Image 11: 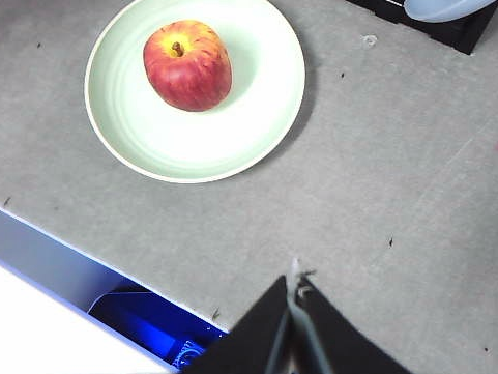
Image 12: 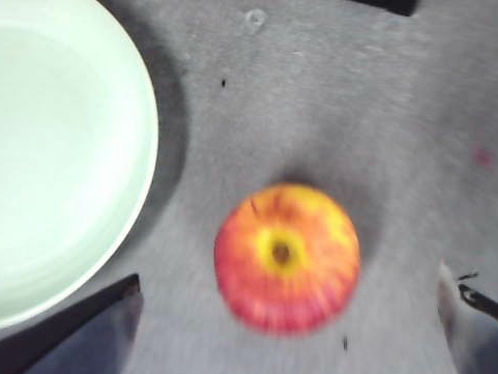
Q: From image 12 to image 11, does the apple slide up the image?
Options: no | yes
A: yes
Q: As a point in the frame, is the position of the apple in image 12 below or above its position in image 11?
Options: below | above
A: below
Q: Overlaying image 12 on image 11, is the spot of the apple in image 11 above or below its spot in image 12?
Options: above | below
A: above
